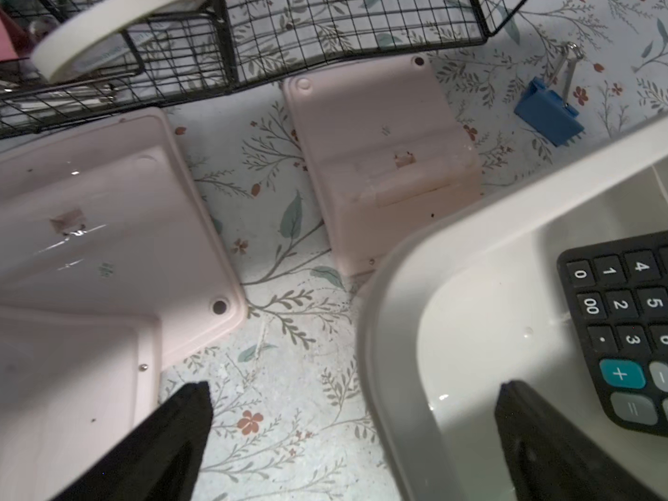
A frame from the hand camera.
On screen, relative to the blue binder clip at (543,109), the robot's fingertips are lower.
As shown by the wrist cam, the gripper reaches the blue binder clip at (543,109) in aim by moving up.
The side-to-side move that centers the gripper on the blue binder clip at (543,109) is 16 cm right.
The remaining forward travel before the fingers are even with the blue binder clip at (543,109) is 21 cm.
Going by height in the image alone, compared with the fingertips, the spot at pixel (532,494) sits lower.
